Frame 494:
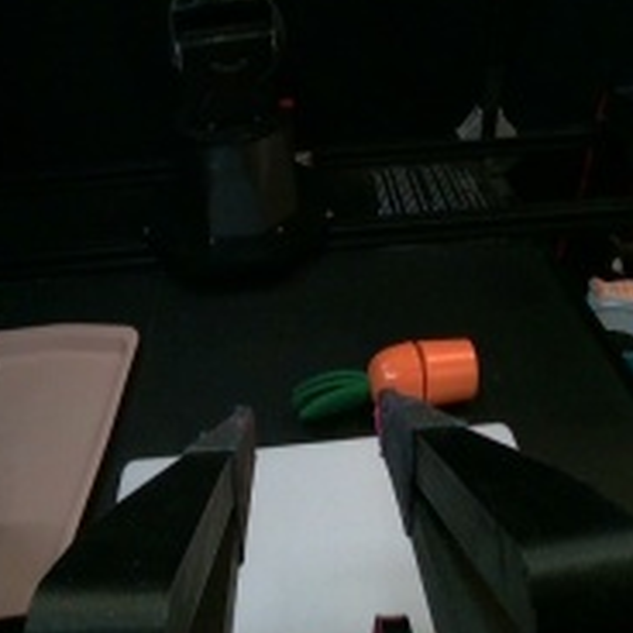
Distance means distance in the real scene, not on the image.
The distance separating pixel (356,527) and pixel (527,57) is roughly fifty-two centimetres.
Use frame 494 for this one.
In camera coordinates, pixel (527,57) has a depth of sixty-five centimetres.
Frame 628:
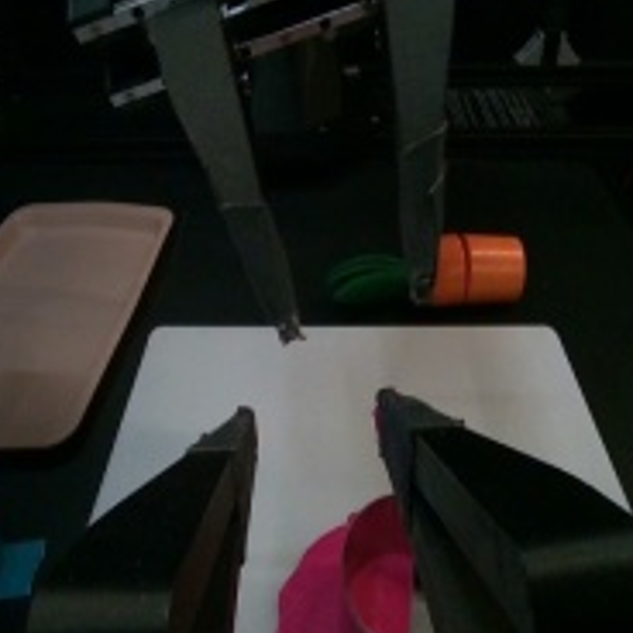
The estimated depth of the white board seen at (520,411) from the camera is thirty centimetres.
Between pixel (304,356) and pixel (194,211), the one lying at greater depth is pixel (194,211).
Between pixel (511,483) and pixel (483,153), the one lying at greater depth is pixel (483,153).
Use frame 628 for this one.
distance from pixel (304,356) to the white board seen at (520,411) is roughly thirteen centimetres
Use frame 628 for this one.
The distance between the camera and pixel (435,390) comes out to thirty-one centimetres.
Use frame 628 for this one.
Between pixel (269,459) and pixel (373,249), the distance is eighteen centimetres.
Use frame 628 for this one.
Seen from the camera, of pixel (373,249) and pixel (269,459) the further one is pixel (373,249).
